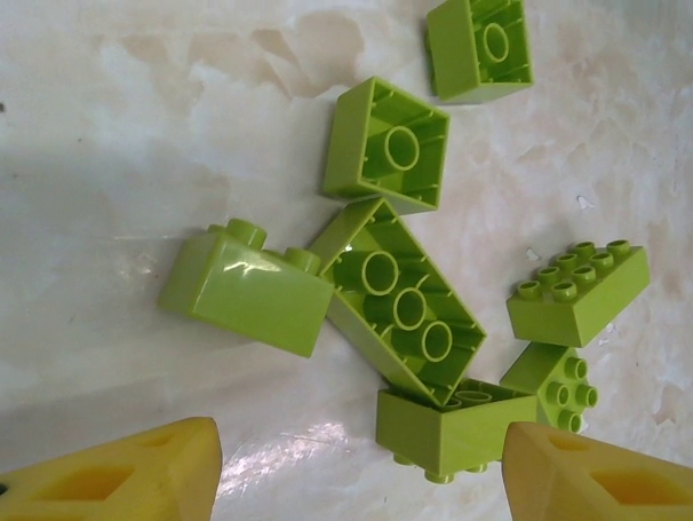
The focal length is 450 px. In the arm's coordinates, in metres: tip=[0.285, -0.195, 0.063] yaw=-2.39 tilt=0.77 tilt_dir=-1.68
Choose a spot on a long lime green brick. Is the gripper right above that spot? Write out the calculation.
Long lime green brick: at (397, 309)
Where the gripper would land: (262, 395)
Offset right in the picture ~ 0.039 m
Offset up in the picture ~ 0.025 m
Picture right, in the arm's axes = (cos(yaw), sin(yaw)) = (cos(-2.39), sin(-2.39)) = (-0.731, -0.683)
Picture up, in the arm's axes = (-sin(yaw), cos(yaw)) = (0.683, -0.731)
Move = offset right * picture right + offset up * picture up = 0.039 * (-0.731, -0.683) + 0.025 * (0.683, -0.731) = (-0.011, -0.045) m
New position = tip + move = (0.285, -0.195) + (-0.011, -0.045) = (0.274, -0.240) m
Distance to move = sqrt((-0.011)**2 + (-0.045)**2) = 0.046 m
Lined up (within 0.02 m)? 0.046 >= 0.02, so no
